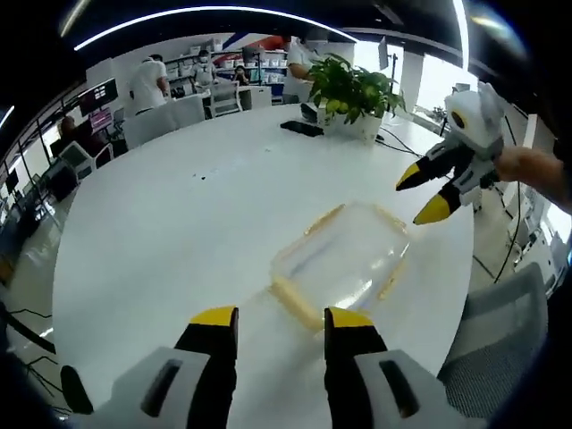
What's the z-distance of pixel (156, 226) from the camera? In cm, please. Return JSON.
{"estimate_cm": 30.4}

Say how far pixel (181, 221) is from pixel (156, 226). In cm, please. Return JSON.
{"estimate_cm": 5.6}

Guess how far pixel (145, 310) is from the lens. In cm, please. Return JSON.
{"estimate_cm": 19.1}

